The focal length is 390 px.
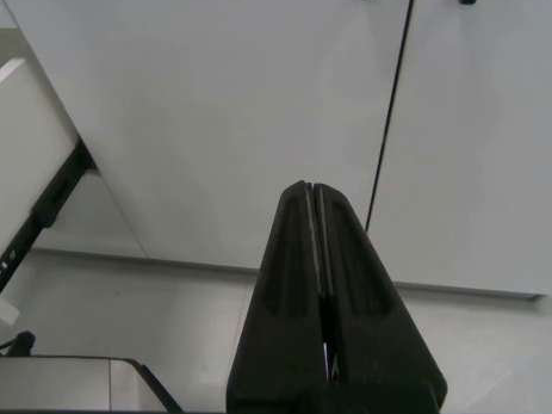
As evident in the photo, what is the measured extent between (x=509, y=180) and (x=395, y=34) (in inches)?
9.88

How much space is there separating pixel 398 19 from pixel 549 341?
0.652 m

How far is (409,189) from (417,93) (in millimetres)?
150

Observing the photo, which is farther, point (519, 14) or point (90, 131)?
point (90, 131)

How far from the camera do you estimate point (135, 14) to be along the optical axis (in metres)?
0.377

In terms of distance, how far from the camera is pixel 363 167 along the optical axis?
49.5 cm

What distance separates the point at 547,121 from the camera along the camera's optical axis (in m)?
0.404

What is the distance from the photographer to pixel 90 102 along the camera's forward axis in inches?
18.53

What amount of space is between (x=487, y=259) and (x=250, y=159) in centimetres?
40.9

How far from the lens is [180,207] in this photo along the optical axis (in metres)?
0.612

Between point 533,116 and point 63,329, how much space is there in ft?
2.739

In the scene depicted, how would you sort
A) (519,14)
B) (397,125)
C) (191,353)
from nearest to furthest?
(519,14) → (397,125) → (191,353)

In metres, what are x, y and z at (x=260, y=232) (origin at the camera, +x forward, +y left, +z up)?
(0.635, 0.025, -0.041)

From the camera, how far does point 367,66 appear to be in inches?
15.26

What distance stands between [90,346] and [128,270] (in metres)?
0.163

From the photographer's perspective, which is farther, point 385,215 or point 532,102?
point 385,215

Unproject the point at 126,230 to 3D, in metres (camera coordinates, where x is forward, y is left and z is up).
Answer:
(0.683, 0.260, -0.042)

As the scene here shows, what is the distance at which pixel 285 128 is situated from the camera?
0.462 m

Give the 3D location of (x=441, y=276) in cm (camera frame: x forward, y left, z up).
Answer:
(66.8, -28.7, -12.0)

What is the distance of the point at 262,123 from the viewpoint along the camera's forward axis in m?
0.461

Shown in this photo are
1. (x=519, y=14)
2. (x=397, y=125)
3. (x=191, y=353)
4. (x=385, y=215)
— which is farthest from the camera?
(x=191, y=353)

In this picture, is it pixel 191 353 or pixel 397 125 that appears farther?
pixel 191 353

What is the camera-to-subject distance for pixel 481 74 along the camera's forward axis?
0.377 meters
